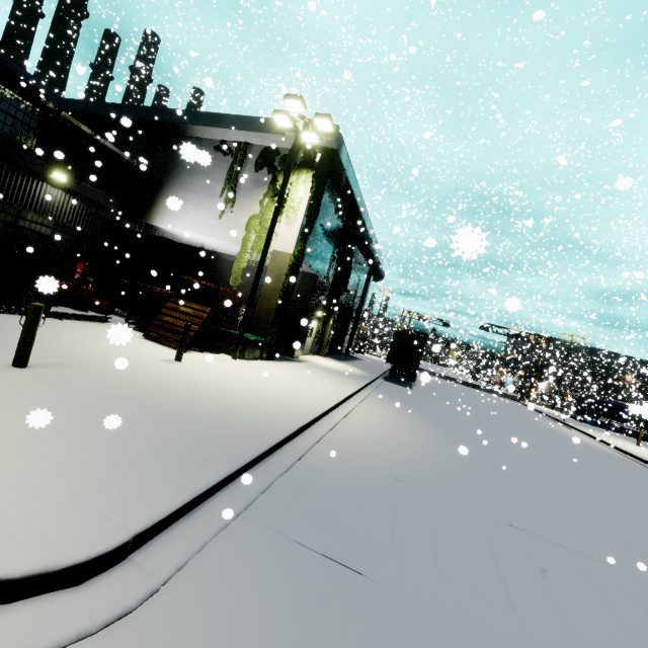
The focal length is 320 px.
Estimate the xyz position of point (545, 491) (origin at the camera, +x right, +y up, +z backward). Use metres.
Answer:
(5.61, -4.25, -8.21)

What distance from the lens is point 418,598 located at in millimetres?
3367

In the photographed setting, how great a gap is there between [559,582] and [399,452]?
385 cm

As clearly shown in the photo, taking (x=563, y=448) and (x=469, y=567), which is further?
(x=563, y=448)

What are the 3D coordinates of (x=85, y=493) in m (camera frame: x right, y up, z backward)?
(-2.29, -1.63, -3.12)

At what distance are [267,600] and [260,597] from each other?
7cm

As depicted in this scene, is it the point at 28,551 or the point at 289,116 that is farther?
the point at 289,116

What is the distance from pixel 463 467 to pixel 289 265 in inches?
397

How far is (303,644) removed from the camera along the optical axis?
255 cm

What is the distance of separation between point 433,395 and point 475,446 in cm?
1170

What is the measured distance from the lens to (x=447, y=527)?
16.4 feet

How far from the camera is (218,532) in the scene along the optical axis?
3434 mm

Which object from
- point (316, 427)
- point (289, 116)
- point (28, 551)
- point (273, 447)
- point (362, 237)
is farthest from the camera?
point (362, 237)

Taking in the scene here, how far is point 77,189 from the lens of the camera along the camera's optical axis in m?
14.4

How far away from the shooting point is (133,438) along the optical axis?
173 inches

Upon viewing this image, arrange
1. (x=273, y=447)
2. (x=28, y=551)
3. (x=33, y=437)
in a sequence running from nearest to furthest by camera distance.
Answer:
(x=28, y=551), (x=33, y=437), (x=273, y=447)

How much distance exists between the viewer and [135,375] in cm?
721

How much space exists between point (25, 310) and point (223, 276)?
1073 cm

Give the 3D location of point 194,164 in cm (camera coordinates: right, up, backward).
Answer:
(-672, 830, -1686)

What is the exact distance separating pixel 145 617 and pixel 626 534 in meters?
9.24

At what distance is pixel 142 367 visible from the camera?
7988mm

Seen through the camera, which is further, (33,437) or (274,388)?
(274,388)

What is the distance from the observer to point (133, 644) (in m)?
2.22
